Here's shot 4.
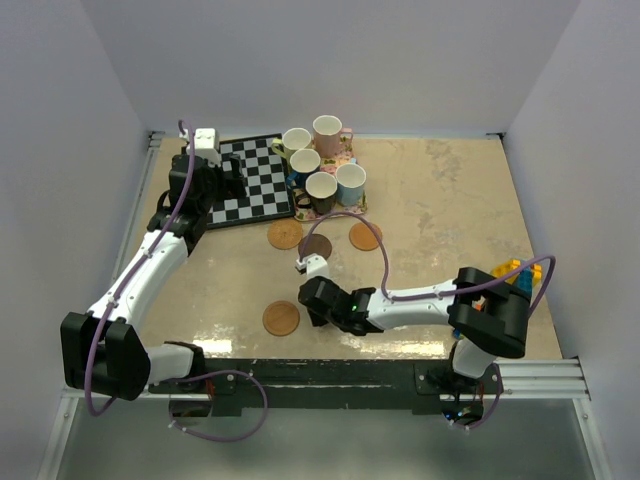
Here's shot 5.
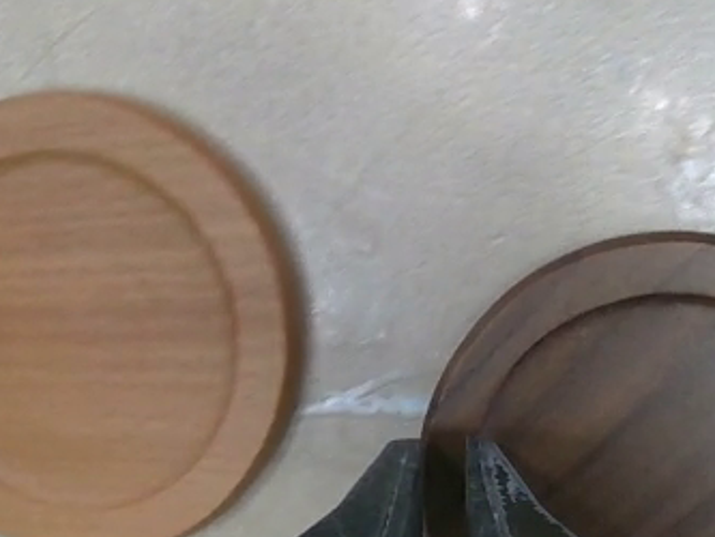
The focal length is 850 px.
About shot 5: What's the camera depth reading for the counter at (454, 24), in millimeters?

153 mm

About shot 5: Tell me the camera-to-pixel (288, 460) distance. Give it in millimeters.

163 mm

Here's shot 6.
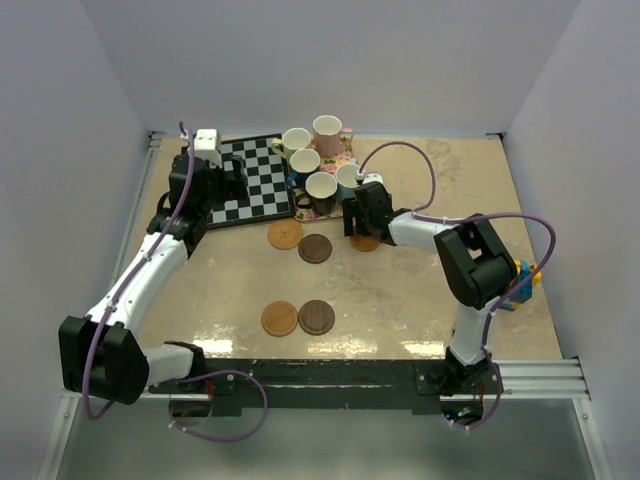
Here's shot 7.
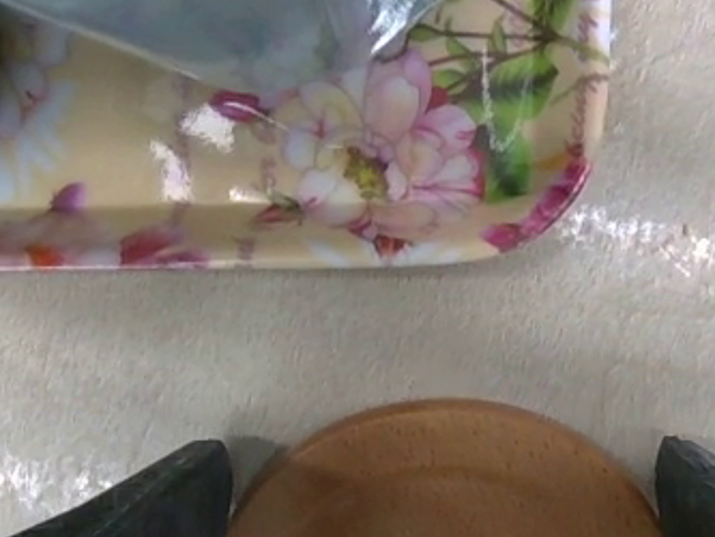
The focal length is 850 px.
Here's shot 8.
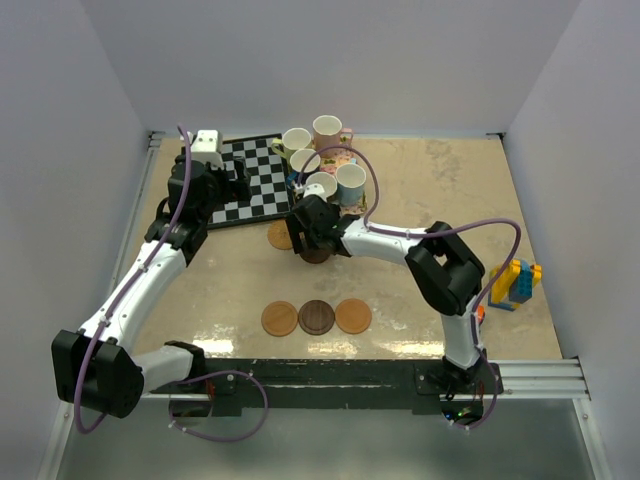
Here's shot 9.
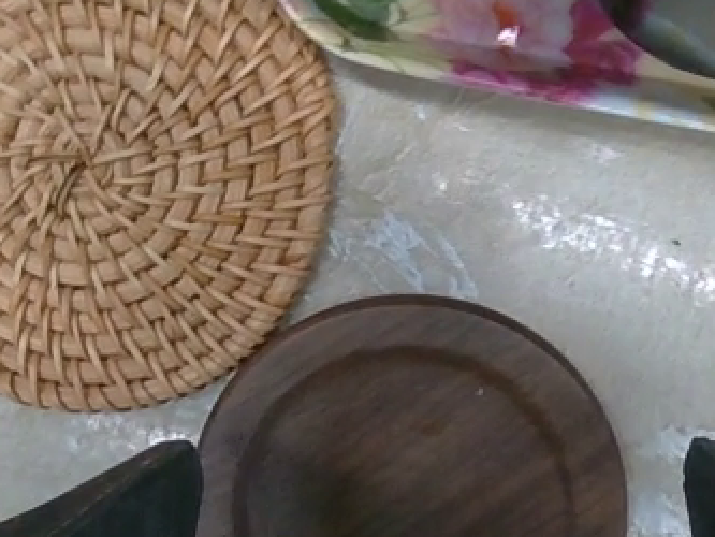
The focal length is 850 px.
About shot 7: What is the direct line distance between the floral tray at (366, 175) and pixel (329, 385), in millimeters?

38 mm

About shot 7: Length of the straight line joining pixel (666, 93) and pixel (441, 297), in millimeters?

52 mm

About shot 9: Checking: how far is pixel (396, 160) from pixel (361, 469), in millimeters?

63 mm

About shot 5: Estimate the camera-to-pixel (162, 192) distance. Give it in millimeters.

161 mm

